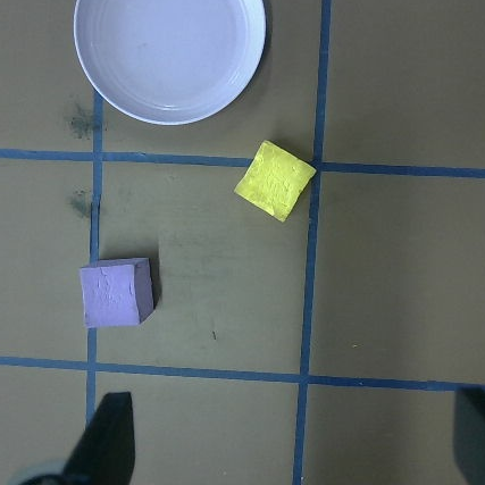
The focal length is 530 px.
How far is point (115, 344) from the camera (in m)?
0.593
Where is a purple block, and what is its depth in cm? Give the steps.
Pixel: (115, 285)
Endpoints: (83, 295), (151, 290)
Span in pixels = √((151 − 83)² + (295 − 290)²) = 68 px
Physical span ≈ 7.1 cm
Distance from the camera = focal length × physical span ÷ span in pixels = 530 × 7.1 ÷ 68 = 55.3 cm
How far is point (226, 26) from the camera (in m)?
0.560
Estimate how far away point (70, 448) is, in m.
0.604
